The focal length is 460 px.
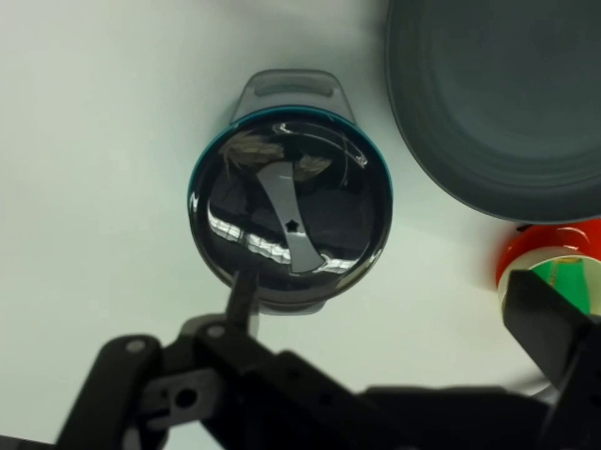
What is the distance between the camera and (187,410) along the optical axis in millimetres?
114

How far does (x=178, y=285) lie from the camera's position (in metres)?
0.374

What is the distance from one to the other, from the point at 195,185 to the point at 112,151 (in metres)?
0.110

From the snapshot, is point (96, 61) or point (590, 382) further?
point (96, 61)

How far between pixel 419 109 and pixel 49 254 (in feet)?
0.964

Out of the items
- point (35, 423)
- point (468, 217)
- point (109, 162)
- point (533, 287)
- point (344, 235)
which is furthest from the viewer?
point (35, 423)

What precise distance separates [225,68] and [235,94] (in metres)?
0.018

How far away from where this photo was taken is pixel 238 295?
13.5cm

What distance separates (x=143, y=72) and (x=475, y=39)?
0.212m

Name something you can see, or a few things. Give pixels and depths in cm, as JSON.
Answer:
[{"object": "slim handle", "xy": [285, 203], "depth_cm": 24.1}]

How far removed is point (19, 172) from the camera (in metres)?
0.321

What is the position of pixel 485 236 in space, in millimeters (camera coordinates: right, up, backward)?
(147, -9, -369)

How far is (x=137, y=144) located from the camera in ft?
1.037

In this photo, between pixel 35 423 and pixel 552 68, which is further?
pixel 35 423

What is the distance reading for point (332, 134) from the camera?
23.3 centimetres

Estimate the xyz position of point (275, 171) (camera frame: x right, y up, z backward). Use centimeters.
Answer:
(-1.3, 2.8, -23.7)

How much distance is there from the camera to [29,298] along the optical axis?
37.2cm

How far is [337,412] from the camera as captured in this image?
0.081 meters
